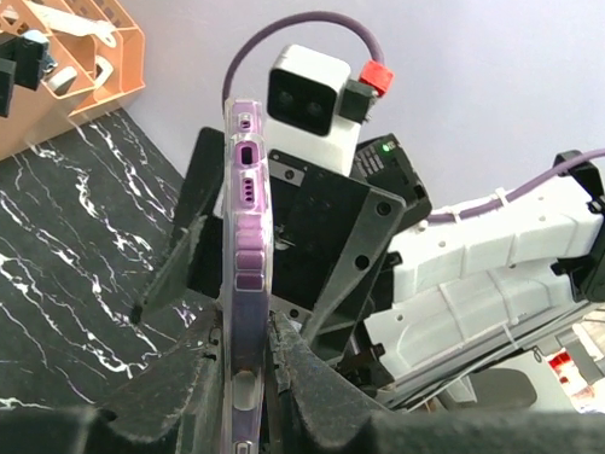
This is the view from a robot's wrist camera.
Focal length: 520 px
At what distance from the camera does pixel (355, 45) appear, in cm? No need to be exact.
About 73 cm
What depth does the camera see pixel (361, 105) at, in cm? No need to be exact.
About 31 cm
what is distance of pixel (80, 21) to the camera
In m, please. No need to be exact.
About 0.52 m
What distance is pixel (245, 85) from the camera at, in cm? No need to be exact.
About 75 cm
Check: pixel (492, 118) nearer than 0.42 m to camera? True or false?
False
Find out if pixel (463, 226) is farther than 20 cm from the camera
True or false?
True
